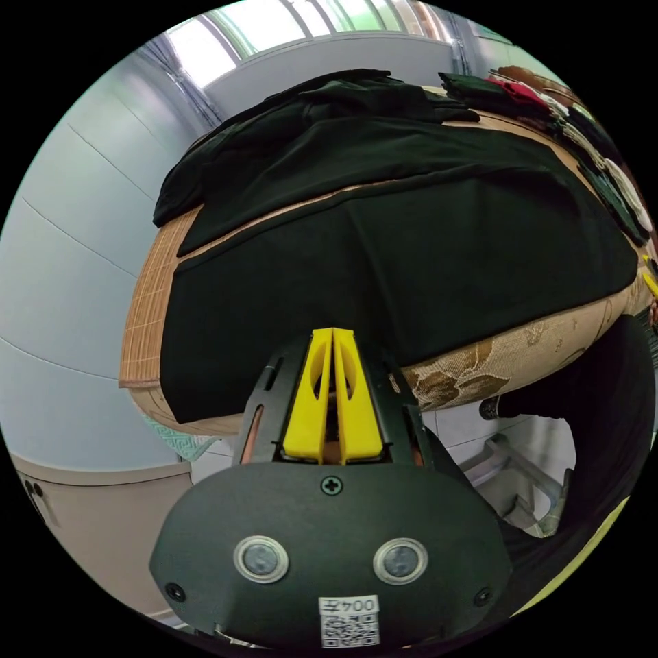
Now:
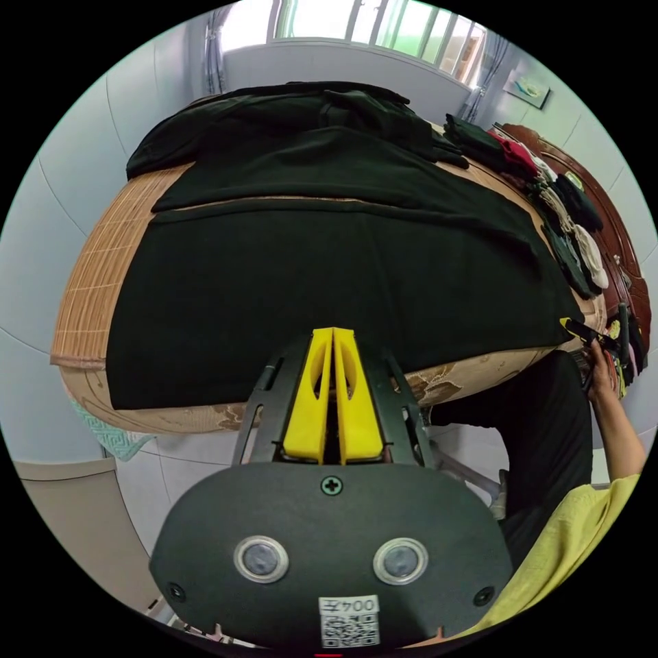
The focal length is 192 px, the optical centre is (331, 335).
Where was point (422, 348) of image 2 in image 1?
[436, 338]
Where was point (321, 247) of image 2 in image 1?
[311, 251]
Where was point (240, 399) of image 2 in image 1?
hidden
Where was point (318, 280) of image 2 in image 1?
[309, 285]
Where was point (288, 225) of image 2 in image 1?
[280, 239]
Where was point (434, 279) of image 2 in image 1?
[446, 249]
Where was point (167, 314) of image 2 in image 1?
[196, 341]
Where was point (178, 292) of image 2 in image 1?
[202, 321]
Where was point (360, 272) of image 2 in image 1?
[352, 265]
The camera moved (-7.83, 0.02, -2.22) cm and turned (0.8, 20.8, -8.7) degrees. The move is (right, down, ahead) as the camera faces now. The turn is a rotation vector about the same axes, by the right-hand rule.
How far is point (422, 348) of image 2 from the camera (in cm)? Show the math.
Same point in image 1: (436, 338)
Lens distortion: too large to triangulate
Estimated depth ≈ 22.1 cm
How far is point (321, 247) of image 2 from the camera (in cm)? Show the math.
Same point in image 1: (311, 251)
Lens distortion: small
Without the rotation = (311, 251) rotated by (-0.8, -20.8, 8.7) degrees = (250, 238)
Disparity in x = 250 - 321 = -71 px
Pixels from centre = 250 - 331 = -81 px
Depth = (focal length × move right - pixels from centre × move ahead) / disparity = (192 × (-7.83) - (-81) × (-2.22)) / (-71) = (-1503.36 - 179.82) / (-71) = -1683.18 / (-71) = 23.7 cm
